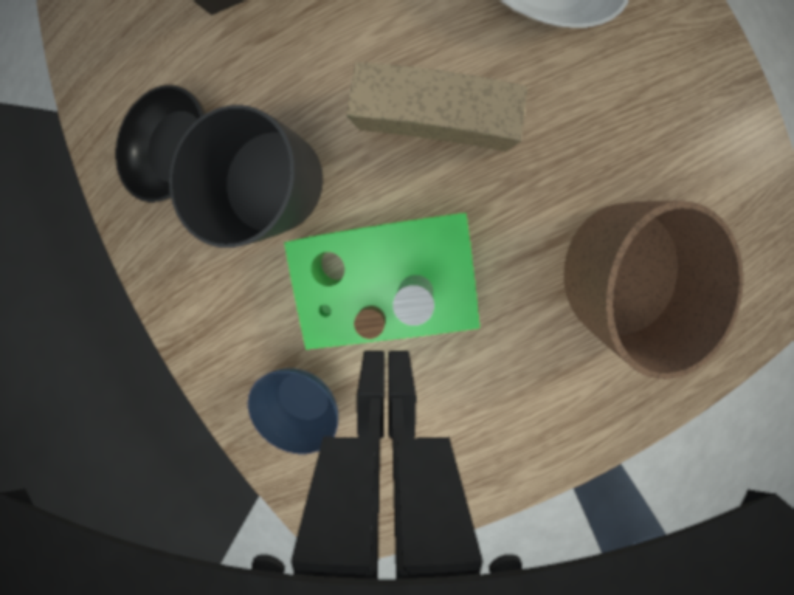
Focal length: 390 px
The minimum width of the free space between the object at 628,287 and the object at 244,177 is 202 mm.
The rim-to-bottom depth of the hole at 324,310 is 10 mm.
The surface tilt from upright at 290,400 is 89°.
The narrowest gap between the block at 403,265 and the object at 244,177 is 7 mm.
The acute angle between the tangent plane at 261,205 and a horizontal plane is 0°.
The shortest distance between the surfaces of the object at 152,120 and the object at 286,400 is 170 mm.
